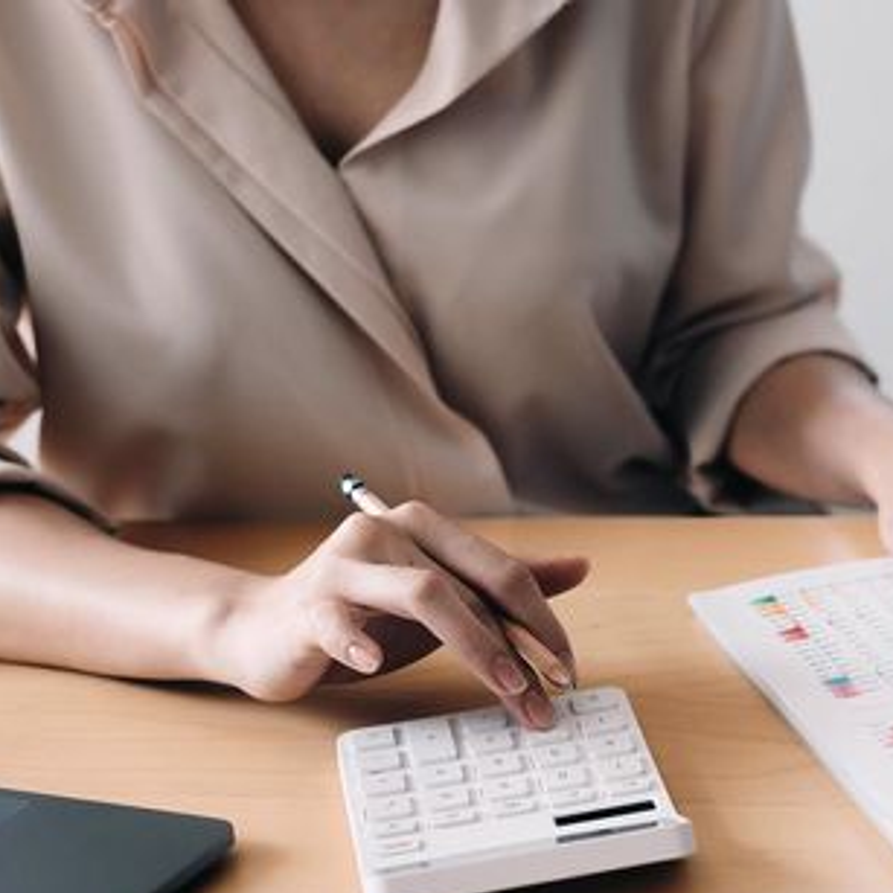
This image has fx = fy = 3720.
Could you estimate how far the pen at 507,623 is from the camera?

140.2 cm

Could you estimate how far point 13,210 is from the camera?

161.6 cm

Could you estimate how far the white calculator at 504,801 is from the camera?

129.7 cm

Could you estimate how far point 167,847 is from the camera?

130.2 cm

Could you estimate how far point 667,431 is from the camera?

185.4 cm

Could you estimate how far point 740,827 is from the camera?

130.8 cm

